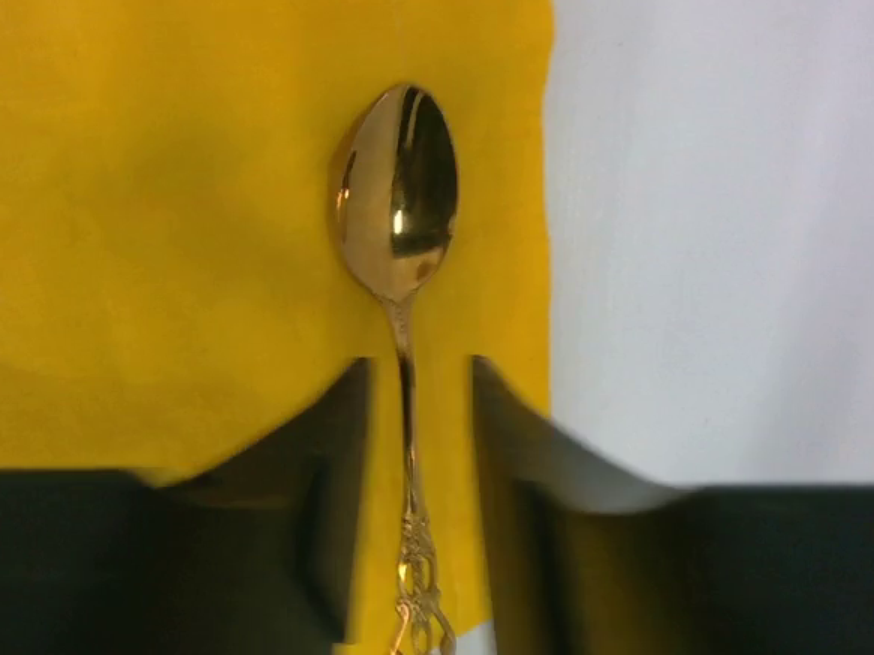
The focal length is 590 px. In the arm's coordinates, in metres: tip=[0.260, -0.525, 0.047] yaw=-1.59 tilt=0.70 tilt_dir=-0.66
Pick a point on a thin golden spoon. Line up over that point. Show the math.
Thin golden spoon: pixel (400, 190)
Going straight down, the gripper lands at: (381, 337)
Offset right in the picture ≈ -0.001 m
Offset up in the picture ≈ 0.045 m
Picture right, in the arm's axes = (cos(yaw), sin(yaw)) = (cos(-1.59), sin(-1.59)) = (-0.019, -1.000)
Picture up, in the arm's axes = (-sin(yaw), cos(yaw)) = (1.000, -0.019)
Move = offset right × picture right + offset up × picture up = -0.001 × (-0.019, -1.000) + 0.045 × (1.000, -0.019) = (0.045, 0.000) m
Target = tip + move = (0.260, -0.525) + (0.045, 0.000) = (0.305, -0.525) m
Length of the move = √(0.045² + 0.000²) = 0.045 m
Lined up before moving (within 0.02 m)? 0.045 ≥ 0.02, so no
